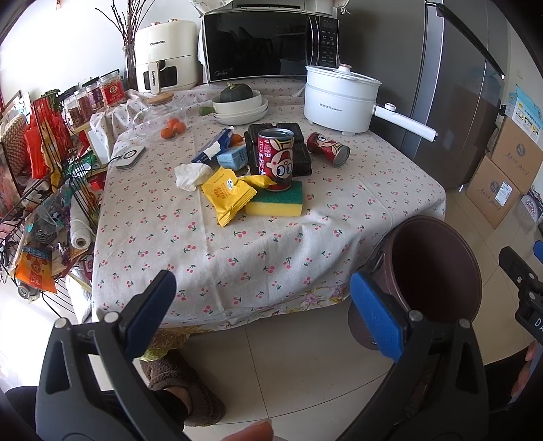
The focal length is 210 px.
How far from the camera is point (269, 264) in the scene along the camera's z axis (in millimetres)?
282

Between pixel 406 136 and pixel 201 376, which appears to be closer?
pixel 201 376

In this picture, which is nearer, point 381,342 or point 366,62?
point 381,342

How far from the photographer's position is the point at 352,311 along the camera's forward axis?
457mm

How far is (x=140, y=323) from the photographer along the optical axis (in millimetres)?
67

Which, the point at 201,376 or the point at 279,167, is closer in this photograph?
the point at 279,167

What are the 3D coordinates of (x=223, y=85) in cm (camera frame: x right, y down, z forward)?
(-13.3, -43.4, 60.7)

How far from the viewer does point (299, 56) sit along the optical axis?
548 millimetres

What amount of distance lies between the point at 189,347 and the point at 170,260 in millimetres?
338

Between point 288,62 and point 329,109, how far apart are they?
24.8cm

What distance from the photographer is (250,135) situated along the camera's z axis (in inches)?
14.43

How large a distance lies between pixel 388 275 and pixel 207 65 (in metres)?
0.703

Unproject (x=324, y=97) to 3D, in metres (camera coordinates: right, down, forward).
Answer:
(0.166, -0.313, 0.483)

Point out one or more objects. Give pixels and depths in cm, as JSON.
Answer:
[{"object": "tabletop", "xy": [238, 251], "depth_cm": 26.8}]

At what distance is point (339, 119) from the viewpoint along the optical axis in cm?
50.3

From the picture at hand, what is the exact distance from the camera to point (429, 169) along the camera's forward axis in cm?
60.9

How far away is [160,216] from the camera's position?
0.326 metres

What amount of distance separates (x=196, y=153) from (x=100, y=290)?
359 mm
